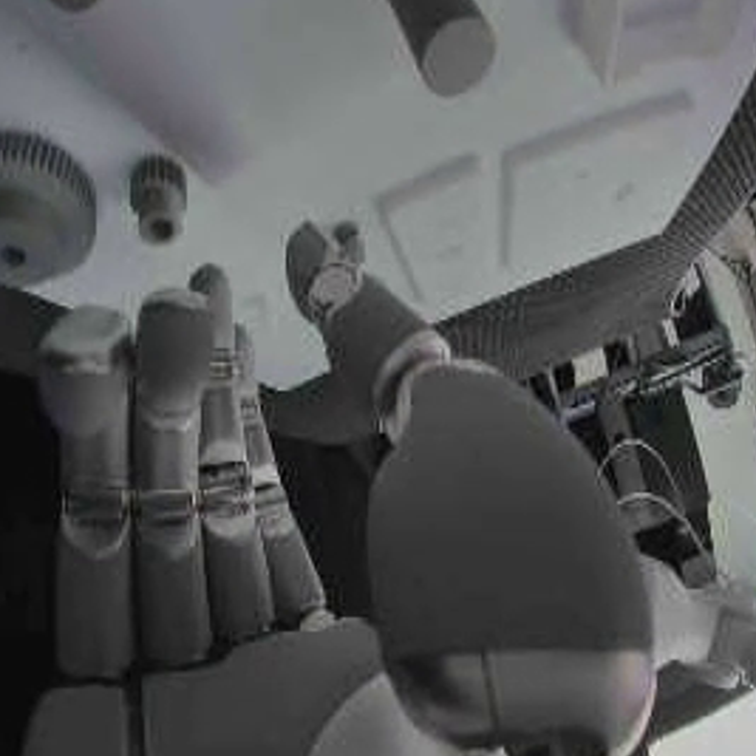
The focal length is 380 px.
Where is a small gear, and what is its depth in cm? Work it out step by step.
Position in the image: (162, 188)
Opposite edges: (157, 157), (157, 244)
Span in the image = 244 - 157 = 87 px
Physical span: about 2.6 cm
Distance from the camera = focal length * physical span / span in the image = 380 * 2.6 / 87 = 11.4 cm
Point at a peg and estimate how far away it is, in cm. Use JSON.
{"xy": [434, 4], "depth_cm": 5.6}
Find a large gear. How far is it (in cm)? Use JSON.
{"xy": [21, 196], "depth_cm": 9.6}
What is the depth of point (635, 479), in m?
0.823
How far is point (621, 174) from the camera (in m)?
0.170
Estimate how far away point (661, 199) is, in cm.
19.9
